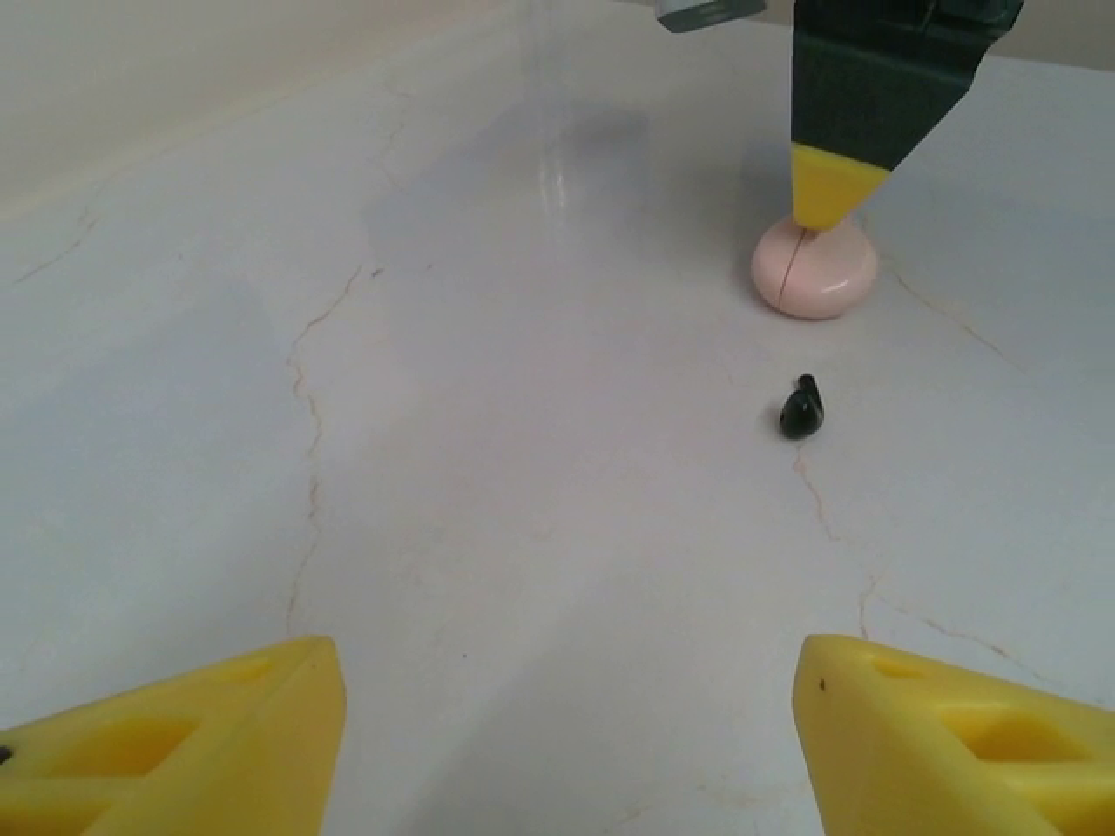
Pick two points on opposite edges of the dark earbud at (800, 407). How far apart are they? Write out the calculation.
Real size ≈ 1.4 cm
Endpoints: (786, 400), (823, 419)
Size in pixels = √((823 - 786)² + (419 - 400)²) = 42 px
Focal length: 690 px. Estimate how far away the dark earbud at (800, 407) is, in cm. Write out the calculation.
Distance from the camera = focal length × real size / size in pixels = 690 × 1.4 / 42 = 23.0 cm
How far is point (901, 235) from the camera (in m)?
0.32
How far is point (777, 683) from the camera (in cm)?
18.0
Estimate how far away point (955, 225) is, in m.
0.33
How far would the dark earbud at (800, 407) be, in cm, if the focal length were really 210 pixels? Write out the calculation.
Distance from the camera = focal length × real size / size in pixels = 210 × 1.4 / 42 = 7.0 cm
